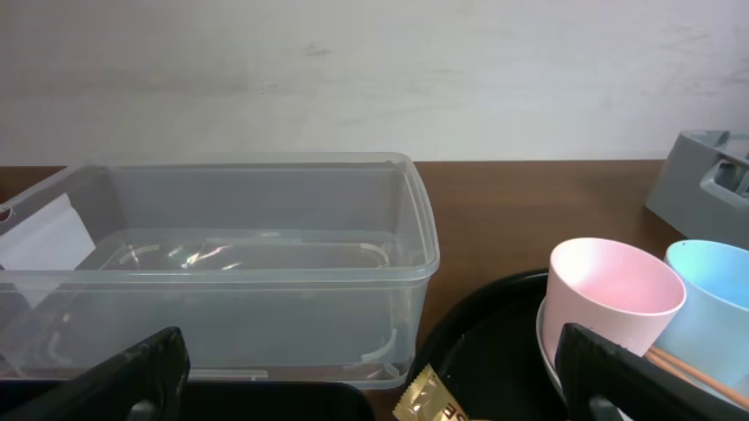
If the gripper moved sideways into the small pink cup at pixel (614, 290), which side of the gripper, left or right, would lead into the contact, as the camera sees it? -> right
In an unaltered print of this photo, which half, left or right, should you tell a friend to check for the blue cup at pixel (703, 338)? -> right
